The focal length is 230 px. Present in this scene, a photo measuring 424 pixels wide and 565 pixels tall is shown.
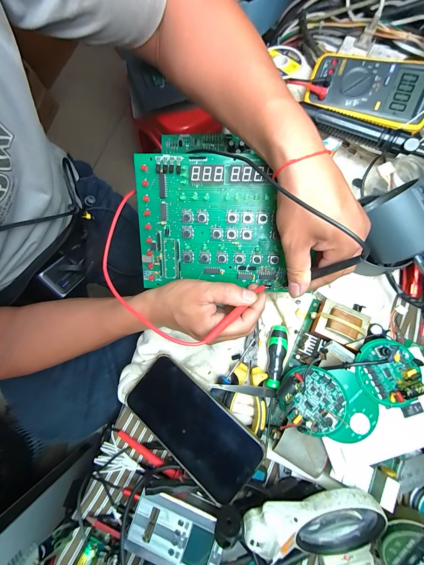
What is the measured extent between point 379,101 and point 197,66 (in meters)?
0.294

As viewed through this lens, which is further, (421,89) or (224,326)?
(421,89)

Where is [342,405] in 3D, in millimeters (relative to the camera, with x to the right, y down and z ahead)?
(139, 132, 248)

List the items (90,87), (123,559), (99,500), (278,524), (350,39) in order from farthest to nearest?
(90,87) > (350,39) > (99,500) > (123,559) > (278,524)

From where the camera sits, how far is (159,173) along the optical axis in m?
0.267

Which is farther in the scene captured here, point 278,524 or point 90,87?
point 90,87

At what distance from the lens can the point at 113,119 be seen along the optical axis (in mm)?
1363

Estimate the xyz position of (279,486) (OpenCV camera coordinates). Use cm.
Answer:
(7.8, 23.9, 27.2)

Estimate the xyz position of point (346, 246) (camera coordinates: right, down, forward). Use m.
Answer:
(0.116, -0.032, 0.201)

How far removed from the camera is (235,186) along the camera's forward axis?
268mm

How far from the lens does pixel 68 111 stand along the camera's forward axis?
1326 mm

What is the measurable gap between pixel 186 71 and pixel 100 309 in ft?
0.928

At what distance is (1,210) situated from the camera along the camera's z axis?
23.3 centimetres

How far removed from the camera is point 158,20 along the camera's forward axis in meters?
0.211

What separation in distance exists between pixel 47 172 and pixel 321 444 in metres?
0.421

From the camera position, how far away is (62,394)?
0.331 meters

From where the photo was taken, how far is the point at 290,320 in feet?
1.072

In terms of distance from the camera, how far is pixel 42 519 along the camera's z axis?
499 mm

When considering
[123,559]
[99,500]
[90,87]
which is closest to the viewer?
[123,559]

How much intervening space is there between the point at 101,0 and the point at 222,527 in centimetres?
46.4

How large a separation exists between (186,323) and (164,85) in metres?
0.626

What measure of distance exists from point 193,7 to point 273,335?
13.48 inches

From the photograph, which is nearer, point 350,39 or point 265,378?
point 265,378
